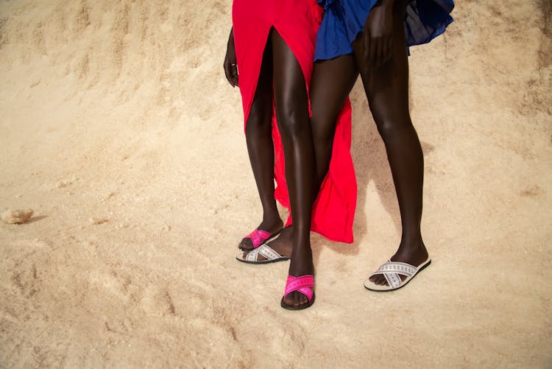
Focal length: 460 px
Question: How far away from the viewer does the white sandal at [394, 275] sit? Round it.
Answer: 1.3 m

Question: When you look at this photo, can you tell me which of the two, the point at [69, 278] or the pink sandal at [258, 238], is positioned farther away from the camera that took it?
Answer: the pink sandal at [258, 238]

Question: What's the depth of the point at [519, 74] in this frame? Round it.
Answer: 1.8 m

Question: What distance is the point at [545, 311] from the camera at? Round it.
Answer: 1.2 m

Question: What is the depth value of the point at [537, 69]? Round it.
Answer: 1.8 m

Question: Could you tell me how far apart the pink sandal at [258, 238] and the white sandal at [394, 275] really are? Round it.
Answer: 0.5 m

